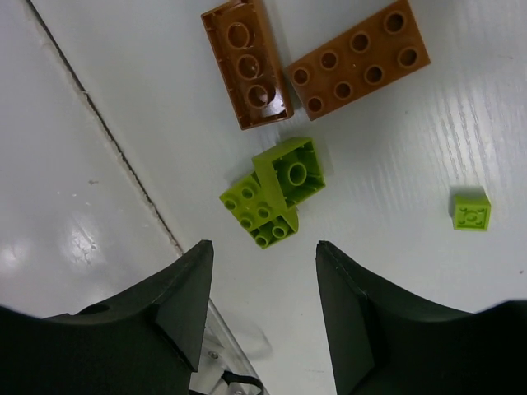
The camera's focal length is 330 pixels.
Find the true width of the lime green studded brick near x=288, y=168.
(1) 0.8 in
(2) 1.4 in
2
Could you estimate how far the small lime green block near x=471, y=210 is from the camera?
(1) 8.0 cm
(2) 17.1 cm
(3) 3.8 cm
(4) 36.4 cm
2
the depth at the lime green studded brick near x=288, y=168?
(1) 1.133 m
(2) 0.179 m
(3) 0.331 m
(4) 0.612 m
2
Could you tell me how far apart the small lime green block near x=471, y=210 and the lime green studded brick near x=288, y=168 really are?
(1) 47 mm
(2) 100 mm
2
